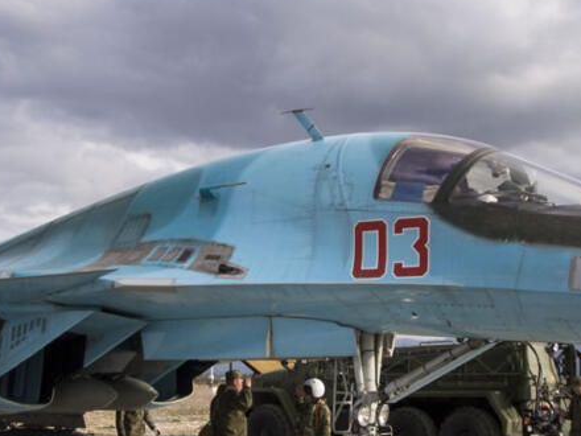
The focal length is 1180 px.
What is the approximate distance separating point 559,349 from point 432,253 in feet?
33.6

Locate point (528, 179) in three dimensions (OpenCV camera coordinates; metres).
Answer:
(1.61, -0.26, 7.89)

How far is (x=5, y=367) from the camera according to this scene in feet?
32.0

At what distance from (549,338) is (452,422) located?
325 inches

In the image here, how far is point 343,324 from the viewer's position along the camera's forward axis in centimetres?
848

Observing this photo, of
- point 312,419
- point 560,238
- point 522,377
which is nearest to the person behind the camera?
point 560,238

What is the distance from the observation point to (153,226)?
9312 mm

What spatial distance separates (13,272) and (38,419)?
3.30m

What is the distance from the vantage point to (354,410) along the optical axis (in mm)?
8424

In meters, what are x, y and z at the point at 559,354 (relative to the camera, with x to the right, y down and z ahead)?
(4.03, 2.05, 17.48)

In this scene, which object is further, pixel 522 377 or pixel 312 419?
pixel 522 377

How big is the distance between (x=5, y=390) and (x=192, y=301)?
7.71 feet

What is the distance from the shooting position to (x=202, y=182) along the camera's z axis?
9.20m

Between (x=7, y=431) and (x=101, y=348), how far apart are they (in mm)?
2427

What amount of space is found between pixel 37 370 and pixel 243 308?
249 centimetres

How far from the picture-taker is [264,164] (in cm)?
892

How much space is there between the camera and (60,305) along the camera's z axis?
9.62 meters

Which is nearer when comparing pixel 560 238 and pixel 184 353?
pixel 560 238

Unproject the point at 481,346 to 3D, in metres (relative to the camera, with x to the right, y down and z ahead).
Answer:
(1.94, 1.31, 11.90)

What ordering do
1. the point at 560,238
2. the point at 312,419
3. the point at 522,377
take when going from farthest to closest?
the point at 522,377 → the point at 312,419 → the point at 560,238

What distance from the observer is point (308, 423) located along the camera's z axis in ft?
29.7

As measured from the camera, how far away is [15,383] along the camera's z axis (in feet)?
33.5
